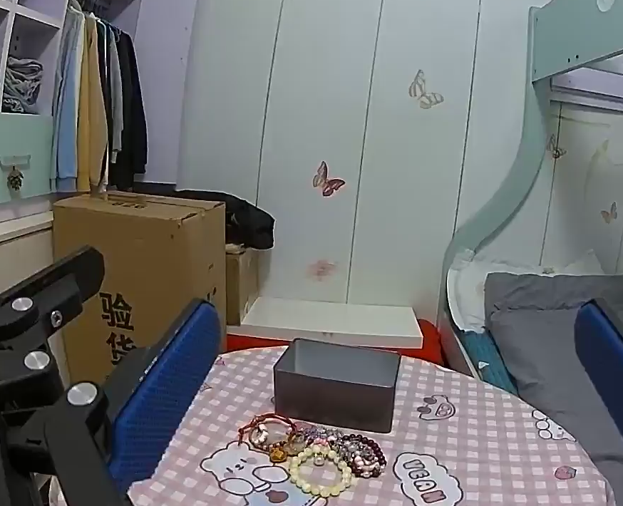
viewer distance to the spot at [510, 58] (meters) ... 1.49
the spot at [269, 142] depth value (meters) ... 1.69
the spot at [191, 201] vs the spot at [467, 256] nearer camera ... spot at [191, 201]
